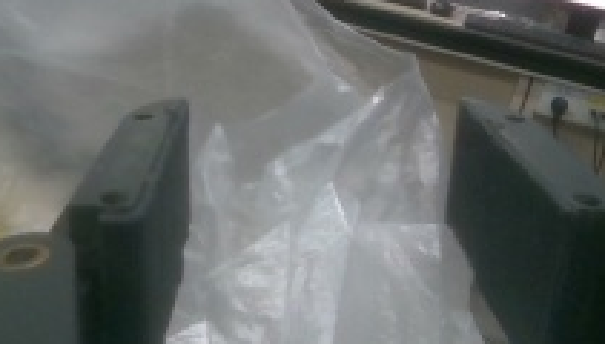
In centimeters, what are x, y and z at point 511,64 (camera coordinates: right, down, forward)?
(47.1, -24.5, 142.0)

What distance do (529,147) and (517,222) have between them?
12 mm

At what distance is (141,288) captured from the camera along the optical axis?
7.4cm

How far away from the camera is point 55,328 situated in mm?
60

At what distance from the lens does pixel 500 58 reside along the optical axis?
1.419 meters

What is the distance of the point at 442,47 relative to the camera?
4.718 ft

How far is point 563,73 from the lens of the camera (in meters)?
1.357

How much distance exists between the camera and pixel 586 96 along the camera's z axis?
1.453 meters

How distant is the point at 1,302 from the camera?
6.3cm

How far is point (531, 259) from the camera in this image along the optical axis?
0.083 meters

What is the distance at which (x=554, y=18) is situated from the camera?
1.706 m

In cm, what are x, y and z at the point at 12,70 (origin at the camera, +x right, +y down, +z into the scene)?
(-7.9, -2.8, 16.4)

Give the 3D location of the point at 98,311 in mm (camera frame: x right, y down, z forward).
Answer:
(-24, 16, 74)
